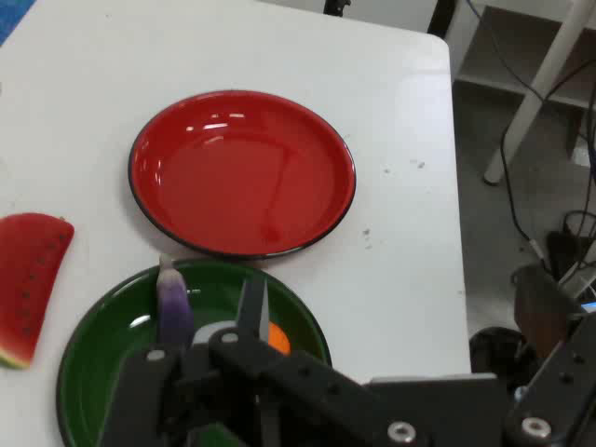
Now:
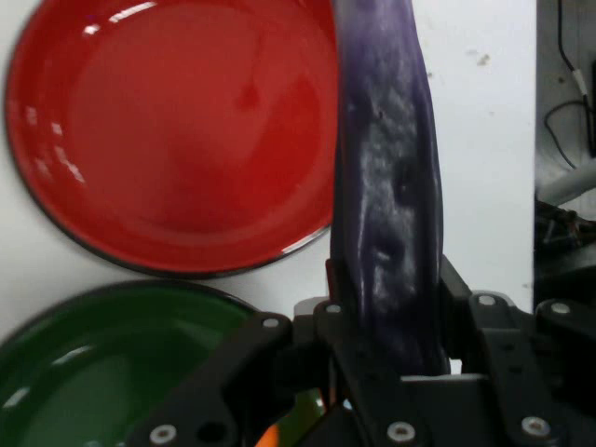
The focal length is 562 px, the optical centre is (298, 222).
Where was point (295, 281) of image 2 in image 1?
[302, 277]
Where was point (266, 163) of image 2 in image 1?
[284, 210]
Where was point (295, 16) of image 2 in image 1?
[304, 137]
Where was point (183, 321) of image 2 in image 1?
[229, 287]
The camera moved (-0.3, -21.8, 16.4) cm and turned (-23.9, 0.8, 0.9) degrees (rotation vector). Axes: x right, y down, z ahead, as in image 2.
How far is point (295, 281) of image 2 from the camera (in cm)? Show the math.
Match in image 1: (302, 277)
Lens distortion: small
Corrected for the turn = (302, 277) rotated by (23.9, -0.8, -0.9) degrees = (293, 36)
Shift in y = 36 - 281 = -245 px
Pixels from centre = 36 - 222 = -186 px
Depth = (focal length * move down - pixels from centre * move ahead) / shift = (562 * (-21.8) - (-186) * 16.4) / (-245) = (-12251.6 - (-3050.4)) / (-245) = -9201.2 / (-245) = 37.6 cm
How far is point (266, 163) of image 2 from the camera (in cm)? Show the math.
Match in image 1: (284, 210)
Lens distortion: small
Corrected for the turn = (284, 210) rotated by (23.9, -0.8, -0.9) degrees = (272, -41)
Shift in y = -41 - 163 = -204 px
Pixels from centre = -41 - 222 = -263 px
Depth = (focal length * move down - pixels from centre * move ahead) / shift = (562 * (-21.8) - (-263) * 16.4) / (-204) = (-12251.6 - (-4313.2)) / (-204) = -7938.4 / (-204) = 38.9 cm
